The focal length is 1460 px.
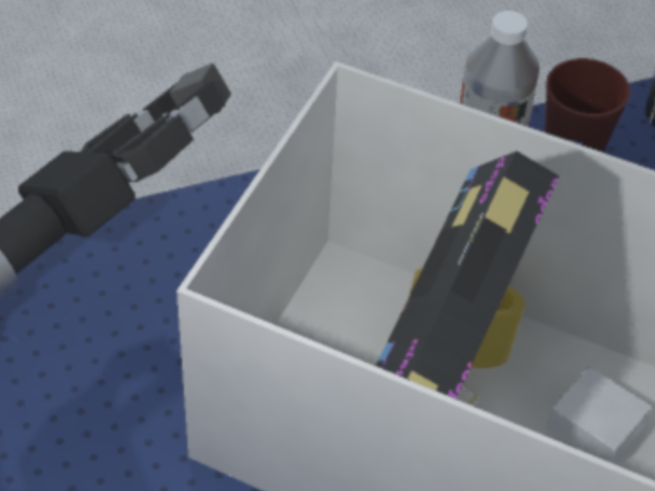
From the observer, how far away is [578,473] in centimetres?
95.4

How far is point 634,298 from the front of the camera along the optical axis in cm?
120.3

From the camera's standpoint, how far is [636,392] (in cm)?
123.5

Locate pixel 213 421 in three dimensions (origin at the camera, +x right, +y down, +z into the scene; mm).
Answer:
(-87, 135, 1120)

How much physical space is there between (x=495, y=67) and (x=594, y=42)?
1359mm

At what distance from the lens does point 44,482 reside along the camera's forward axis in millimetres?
1160

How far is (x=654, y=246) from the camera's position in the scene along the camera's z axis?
1150 mm

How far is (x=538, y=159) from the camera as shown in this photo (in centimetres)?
113.8

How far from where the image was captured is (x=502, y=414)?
3.990 ft

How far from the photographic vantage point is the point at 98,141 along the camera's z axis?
1.245m

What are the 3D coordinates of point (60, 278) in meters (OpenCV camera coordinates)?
(-0.239, 0.030, 1.292)

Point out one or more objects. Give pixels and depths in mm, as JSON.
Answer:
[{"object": "box", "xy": [468, 273], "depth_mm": 991}, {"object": "cup", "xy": [589, 96], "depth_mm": 1389}]
